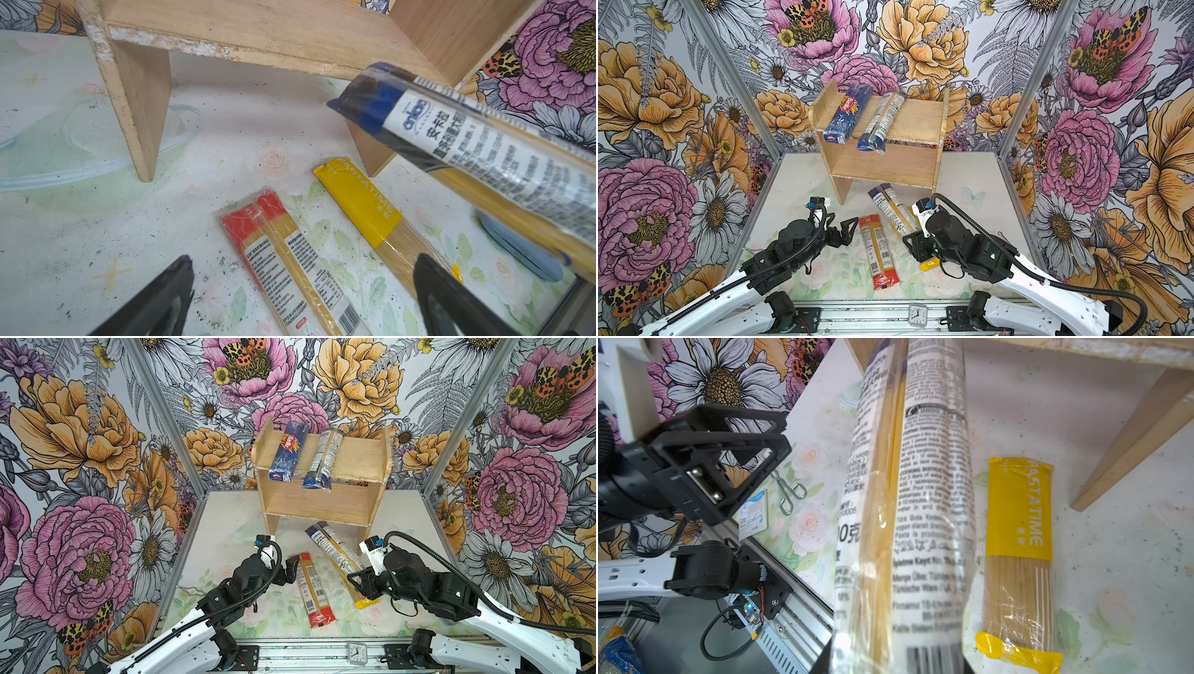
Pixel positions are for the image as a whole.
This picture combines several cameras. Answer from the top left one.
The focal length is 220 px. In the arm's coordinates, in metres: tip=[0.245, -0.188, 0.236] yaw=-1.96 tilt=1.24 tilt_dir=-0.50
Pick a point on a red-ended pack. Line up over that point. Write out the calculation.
Red-ended pack: at (287, 253)
Spot straight below the gripper: (237, 333)
Offset right in the image ~ 0.044 m
Offset up in the image ~ 0.073 m
Image right, in the arm's axes = (cos(yaw), sin(yaw)) = (cos(-1.96), sin(-1.96)) = (-0.379, -0.925)
Image up, in the arm's axes = (-sin(yaw), cos(yaw)) = (0.925, -0.379)
Move = offset right * image right + offset up * image up = 0.044 * (-0.379, -0.925) + 0.073 * (0.925, -0.379) = (0.051, -0.068) m
New position = tip + move = (0.245, -0.188) + (0.051, -0.068) = (0.296, -0.256) m
Distance to move = sqrt(0.051**2 + (-0.068)**2) = 0.085 m
Lined up before moving (within 0.02 m)? 0.085 >= 0.02, so no
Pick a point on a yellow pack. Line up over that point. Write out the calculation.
Yellow pack: at (359, 204)
Spot straight below the gripper: (237, 333)
Offset right in the image ~ 0.165 m
Offset up in the image ~ 0.159 m
Image right, in the arm's axes = (cos(yaw), sin(yaw)) = (cos(-1.96), sin(-1.96)) = (-0.379, -0.925)
Image up, in the arm's axes = (-sin(yaw), cos(yaw)) = (0.925, -0.379)
Move = offset right * image right + offset up * image up = 0.165 * (-0.379, -0.925) + 0.159 * (0.925, -0.379) = (0.085, -0.213) m
New position = tip + move = (0.245, -0.188) + (0.085, -0.213) = (0.330, -0.401) m
Distance to move = sqrt(0.085**2 + (-0.213)**2) = 0.229 m
Lined up before moving (within 0.02 m)? 0.229 >= 0.02, so no
